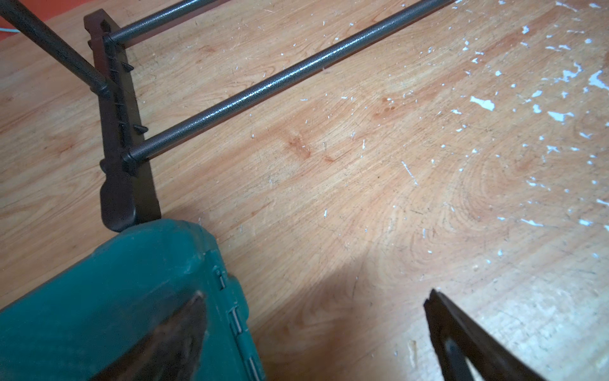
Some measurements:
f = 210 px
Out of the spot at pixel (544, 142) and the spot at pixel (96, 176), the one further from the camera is the spot at pixel (96, 176).
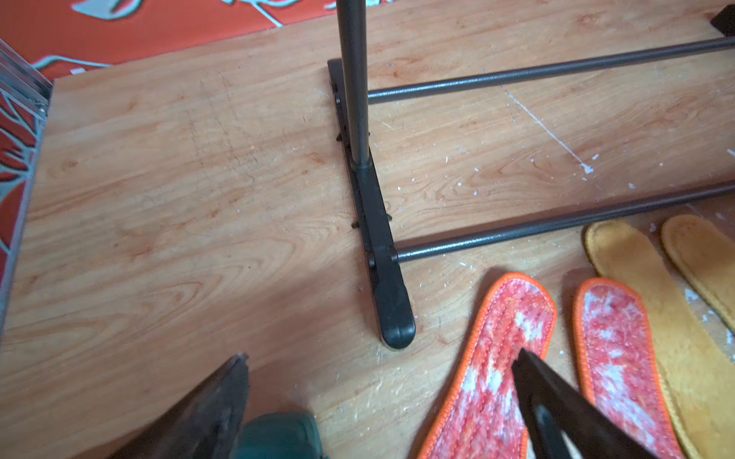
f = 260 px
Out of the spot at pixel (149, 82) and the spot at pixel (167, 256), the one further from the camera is the spot at pixel (149, 82).
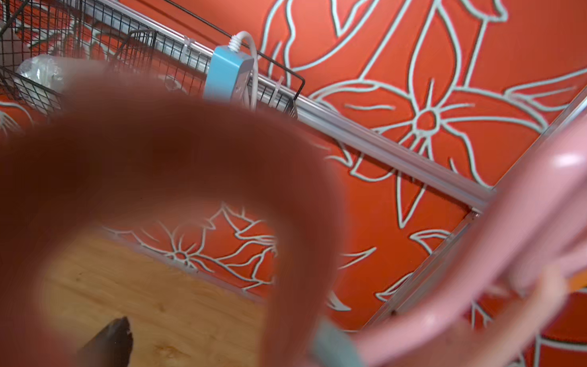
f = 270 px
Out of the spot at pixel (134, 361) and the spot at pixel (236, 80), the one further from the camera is the spot at pixel (134, 361).
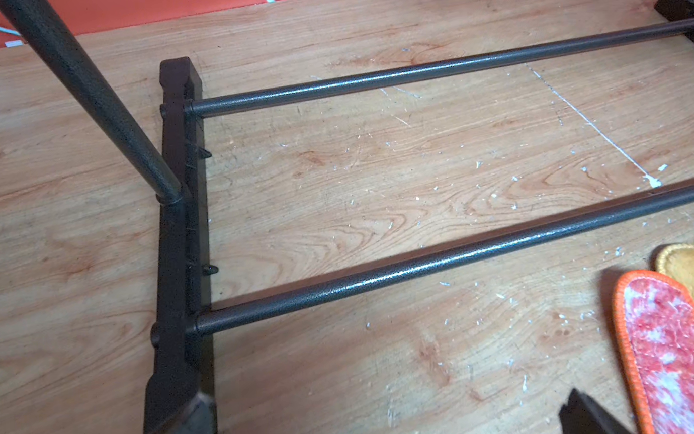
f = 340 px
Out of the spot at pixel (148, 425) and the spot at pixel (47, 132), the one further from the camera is the spot at pixel (47, 132).
